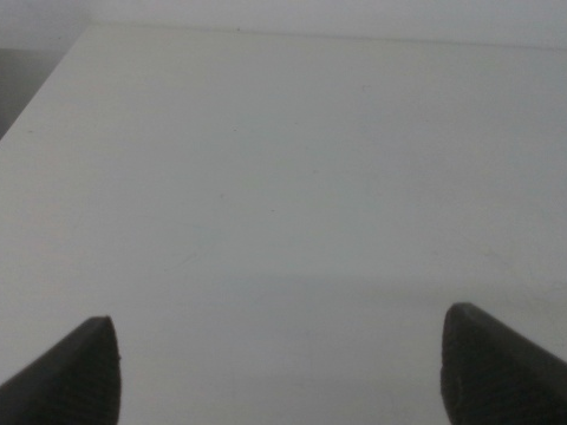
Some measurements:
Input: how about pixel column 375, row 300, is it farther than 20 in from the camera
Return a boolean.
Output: False
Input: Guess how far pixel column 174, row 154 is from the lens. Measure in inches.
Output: 16.0 in.
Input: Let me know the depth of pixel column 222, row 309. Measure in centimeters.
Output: 29.1 cm.
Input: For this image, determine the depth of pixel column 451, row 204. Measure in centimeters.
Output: 37.6 cm.
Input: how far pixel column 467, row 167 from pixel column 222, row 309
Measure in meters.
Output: 0.229 m.
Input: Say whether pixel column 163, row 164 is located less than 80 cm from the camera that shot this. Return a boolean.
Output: True
